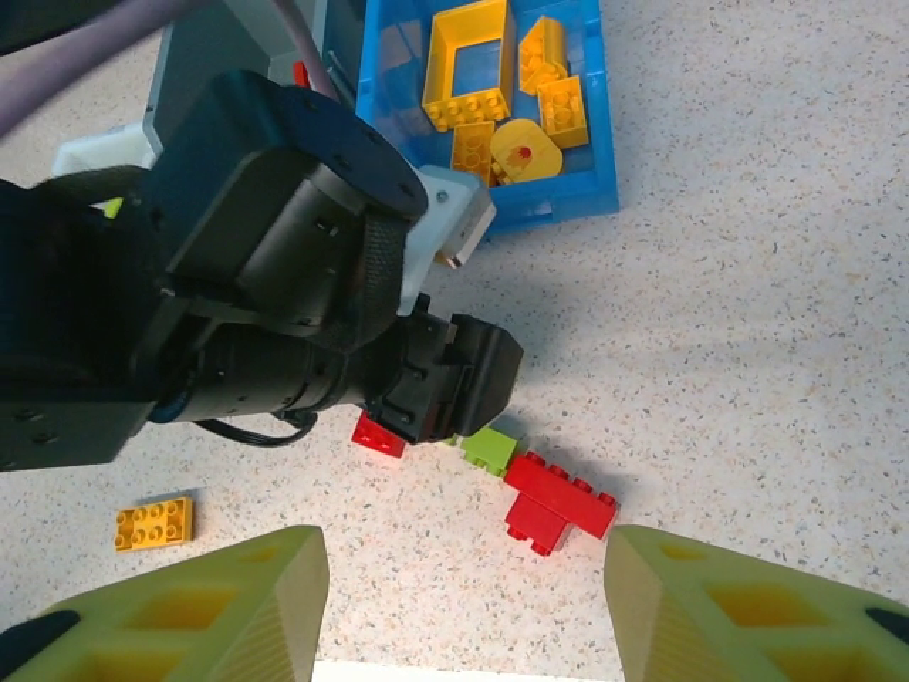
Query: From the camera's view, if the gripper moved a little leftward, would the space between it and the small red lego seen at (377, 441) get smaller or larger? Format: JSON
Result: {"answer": "smaller"}
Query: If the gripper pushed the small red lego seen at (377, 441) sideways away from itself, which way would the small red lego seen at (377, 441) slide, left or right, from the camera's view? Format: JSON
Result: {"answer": "left"}
